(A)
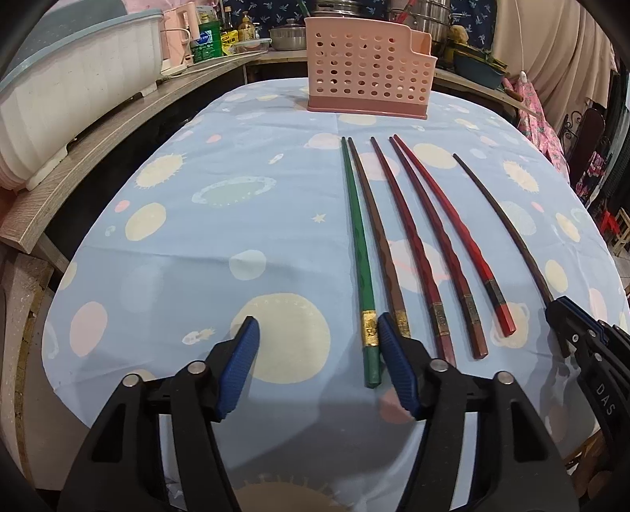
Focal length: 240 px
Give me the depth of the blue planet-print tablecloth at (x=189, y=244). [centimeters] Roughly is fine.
16

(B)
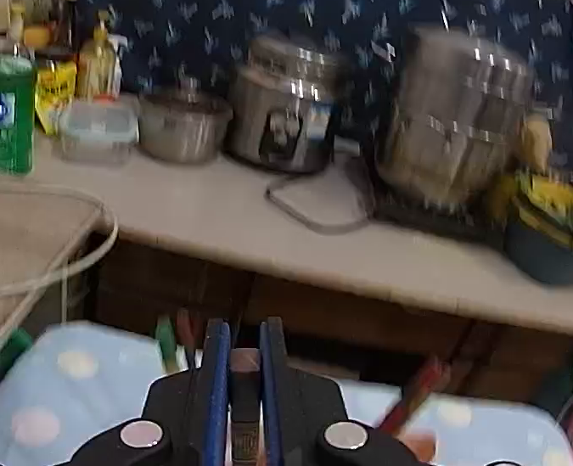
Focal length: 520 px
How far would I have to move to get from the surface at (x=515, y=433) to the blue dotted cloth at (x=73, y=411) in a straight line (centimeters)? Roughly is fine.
53

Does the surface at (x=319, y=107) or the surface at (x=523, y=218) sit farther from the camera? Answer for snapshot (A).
surface at (x=319, y=107)

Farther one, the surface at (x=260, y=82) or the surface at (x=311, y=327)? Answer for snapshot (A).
surface at (x=260, y=82)

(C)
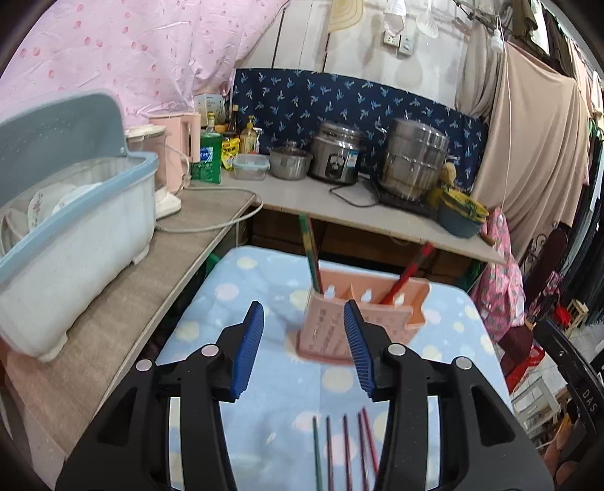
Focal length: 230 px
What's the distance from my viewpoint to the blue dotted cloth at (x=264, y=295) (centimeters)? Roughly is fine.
45

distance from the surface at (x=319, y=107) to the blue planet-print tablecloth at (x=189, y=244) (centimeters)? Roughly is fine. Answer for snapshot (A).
27

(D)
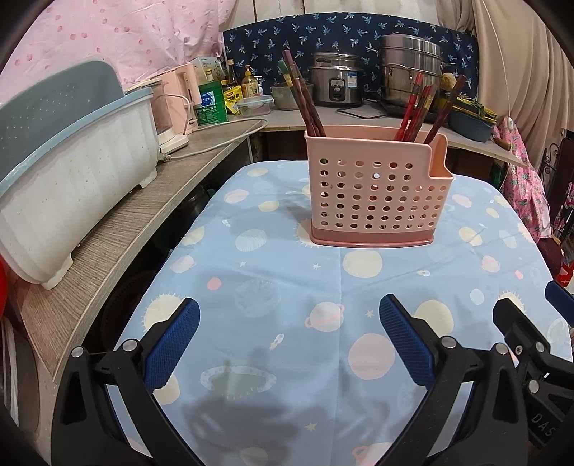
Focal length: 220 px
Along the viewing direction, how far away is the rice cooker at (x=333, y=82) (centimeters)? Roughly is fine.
75

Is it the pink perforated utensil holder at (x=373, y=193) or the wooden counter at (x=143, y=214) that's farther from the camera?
wooden counter

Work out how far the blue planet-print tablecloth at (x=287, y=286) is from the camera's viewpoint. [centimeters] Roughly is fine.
25

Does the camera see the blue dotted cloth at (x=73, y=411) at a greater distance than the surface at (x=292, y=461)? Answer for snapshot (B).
yep

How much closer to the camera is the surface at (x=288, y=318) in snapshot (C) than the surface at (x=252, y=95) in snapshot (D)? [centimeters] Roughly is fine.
53

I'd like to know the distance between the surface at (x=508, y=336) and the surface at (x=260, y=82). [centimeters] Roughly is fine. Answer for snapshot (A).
63

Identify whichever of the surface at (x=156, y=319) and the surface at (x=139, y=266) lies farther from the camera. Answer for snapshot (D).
surface at (x=139, y=266)

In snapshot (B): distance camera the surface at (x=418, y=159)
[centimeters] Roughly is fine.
94

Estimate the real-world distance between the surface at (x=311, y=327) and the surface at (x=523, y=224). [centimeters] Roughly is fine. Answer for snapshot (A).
22

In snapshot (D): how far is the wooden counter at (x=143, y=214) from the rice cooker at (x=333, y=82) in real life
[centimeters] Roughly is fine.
86

